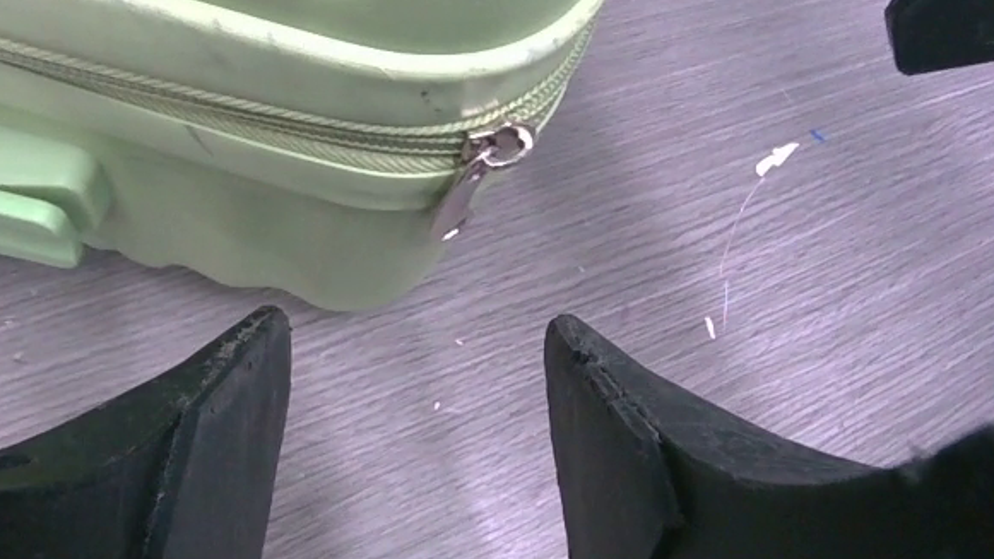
<question>If you cut the photo in half but wanted to keep the luggage at (199, 47), which half would you throw away, right or left?
a: left
b: right</question>
<answer>b: right</answer>
<question>With zero at the image's left edge, would a horizontal ruler reading at the luggage at (199, 47) exceed one at the zip at (445, 149)?
a: yes
b: no</question>
<answer>b: no</answer>
